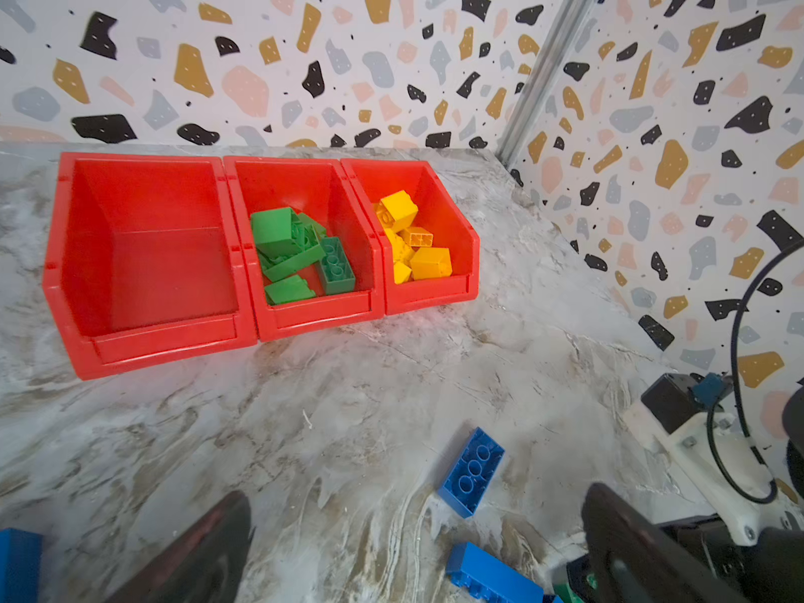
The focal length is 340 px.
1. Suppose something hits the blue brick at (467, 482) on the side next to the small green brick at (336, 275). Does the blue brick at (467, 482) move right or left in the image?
right
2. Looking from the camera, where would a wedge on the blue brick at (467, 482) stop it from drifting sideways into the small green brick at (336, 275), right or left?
left
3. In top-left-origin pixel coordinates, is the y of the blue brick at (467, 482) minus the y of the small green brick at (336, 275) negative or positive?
positive
